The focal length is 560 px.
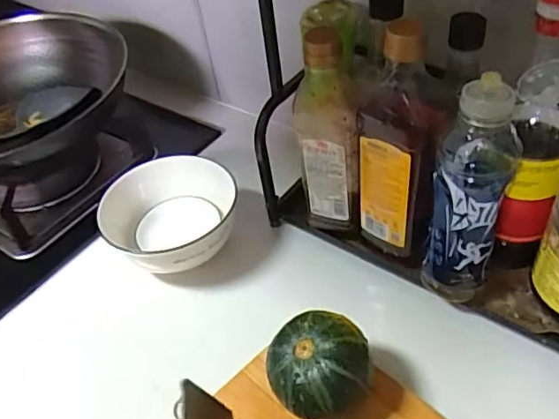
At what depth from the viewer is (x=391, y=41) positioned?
42.9 centimetres

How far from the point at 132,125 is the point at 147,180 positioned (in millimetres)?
183

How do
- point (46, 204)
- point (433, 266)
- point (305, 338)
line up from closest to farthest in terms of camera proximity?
point (305, 338), point (433, 266), point (46, 204)

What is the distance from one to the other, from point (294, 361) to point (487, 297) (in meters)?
0.22

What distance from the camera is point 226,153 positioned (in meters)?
0.76

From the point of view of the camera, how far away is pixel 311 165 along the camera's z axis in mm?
563

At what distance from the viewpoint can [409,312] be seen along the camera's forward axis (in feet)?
1.87

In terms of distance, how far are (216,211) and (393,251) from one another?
215 millimetres

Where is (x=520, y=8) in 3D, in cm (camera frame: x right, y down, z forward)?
(21.8, -18.2, 49.4)

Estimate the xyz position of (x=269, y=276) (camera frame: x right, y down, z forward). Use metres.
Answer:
(-0.011, 0.075, 0.625)

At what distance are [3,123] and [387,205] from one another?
21.40 inches

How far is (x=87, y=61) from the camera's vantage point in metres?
0.79

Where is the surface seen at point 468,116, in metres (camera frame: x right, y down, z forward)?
(0.146, -0.072, 0.426)

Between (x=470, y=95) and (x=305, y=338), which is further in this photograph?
(x=305, y=338)

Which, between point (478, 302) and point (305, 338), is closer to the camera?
point (305, 338)

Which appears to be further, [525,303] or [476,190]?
[525,303]

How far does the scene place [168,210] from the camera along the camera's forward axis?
2.225 feet

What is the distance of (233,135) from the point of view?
79.9cm

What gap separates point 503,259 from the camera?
57.2 cm

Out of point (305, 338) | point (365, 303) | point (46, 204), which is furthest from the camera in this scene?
point (46, 204)

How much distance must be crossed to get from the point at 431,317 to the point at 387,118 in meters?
0.21

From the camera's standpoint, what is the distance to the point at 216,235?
1.946ft

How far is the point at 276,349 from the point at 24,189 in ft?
1.37
